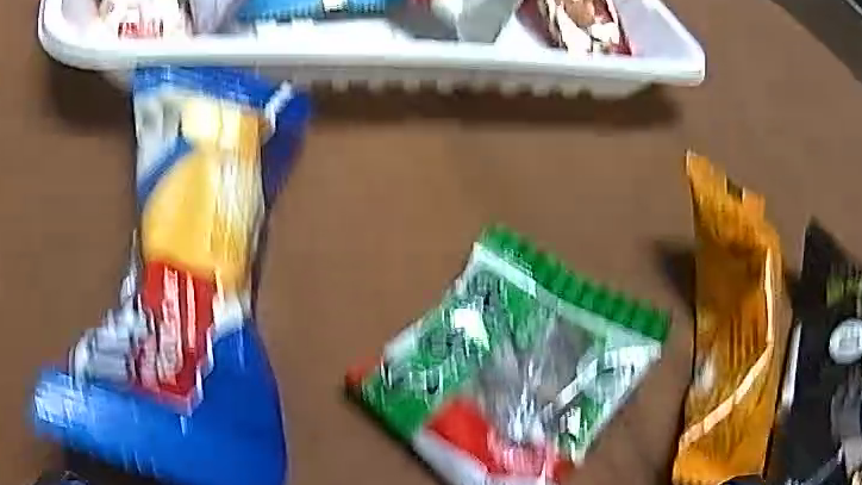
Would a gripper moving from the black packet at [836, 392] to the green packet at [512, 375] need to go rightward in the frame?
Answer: no
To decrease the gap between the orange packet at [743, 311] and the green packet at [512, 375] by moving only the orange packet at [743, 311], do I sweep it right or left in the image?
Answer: left
